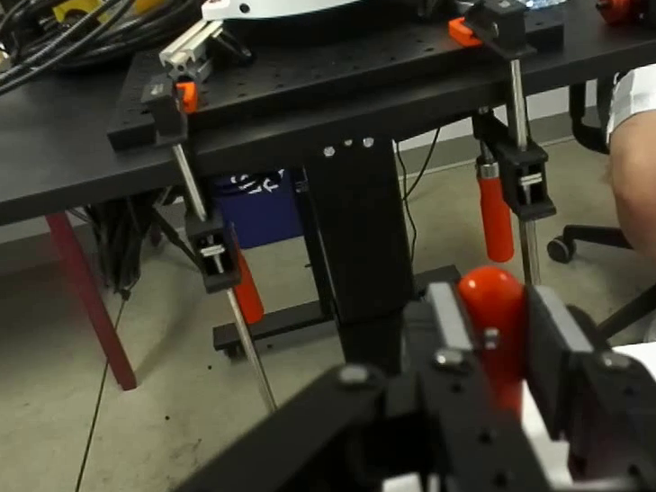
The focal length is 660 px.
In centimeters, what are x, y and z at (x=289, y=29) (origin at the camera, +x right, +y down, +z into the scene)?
(-2.8, -16.2, 49.9)

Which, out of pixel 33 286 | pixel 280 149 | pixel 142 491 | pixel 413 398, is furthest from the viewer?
pixel 33 286

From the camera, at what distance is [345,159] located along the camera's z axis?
494 millimetres

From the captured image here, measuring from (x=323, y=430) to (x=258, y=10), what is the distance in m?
0.431

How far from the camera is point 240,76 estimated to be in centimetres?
45.8

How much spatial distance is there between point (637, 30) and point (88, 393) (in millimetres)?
1389

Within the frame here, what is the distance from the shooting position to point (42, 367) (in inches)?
64.07

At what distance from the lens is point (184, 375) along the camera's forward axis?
1487mm

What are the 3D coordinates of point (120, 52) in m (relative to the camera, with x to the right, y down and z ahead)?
(-0.176, -0.165, 0.579)

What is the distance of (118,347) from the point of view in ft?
4.735

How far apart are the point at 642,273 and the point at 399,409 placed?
1561 millimetres

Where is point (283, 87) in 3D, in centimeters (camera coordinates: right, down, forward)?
(-2.7, -10.0, 42.2)

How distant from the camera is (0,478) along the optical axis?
4.421 ft

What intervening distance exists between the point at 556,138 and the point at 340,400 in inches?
84.21

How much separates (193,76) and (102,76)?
0.475 feet

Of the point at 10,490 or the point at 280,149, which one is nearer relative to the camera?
the point at 280,149

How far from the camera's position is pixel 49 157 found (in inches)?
16.99

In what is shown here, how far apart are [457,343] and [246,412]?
49.96 inches

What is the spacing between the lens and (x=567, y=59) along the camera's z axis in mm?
408

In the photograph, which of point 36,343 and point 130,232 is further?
point 36,343

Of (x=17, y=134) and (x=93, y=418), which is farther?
(x=93, y=418)

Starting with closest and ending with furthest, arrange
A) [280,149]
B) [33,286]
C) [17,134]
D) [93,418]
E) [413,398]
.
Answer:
[413,398] < [280,149] < [17,134] < [93,418] < [33,286]

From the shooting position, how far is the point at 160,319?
168.7 centimetres
